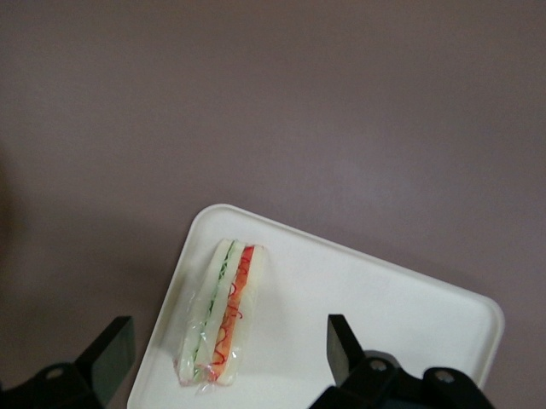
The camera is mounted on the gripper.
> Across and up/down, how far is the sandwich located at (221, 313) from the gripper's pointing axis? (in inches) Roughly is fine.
Aligning the claw with the sandwich located at (221, 313) in the end effector's frame takes 2 inches left and 4 inches down.
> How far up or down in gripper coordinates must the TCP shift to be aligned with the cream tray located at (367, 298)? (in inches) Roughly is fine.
In the tool frame, the vertical correction needed to align with the cream tray located at (367, 298) is 3 inches down.
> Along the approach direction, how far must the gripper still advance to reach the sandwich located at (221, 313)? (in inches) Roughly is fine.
7 inches in the pointing direction.
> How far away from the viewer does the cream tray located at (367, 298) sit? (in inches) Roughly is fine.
Depth: 15 inches.
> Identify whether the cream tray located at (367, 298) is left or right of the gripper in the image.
I'm going with right.
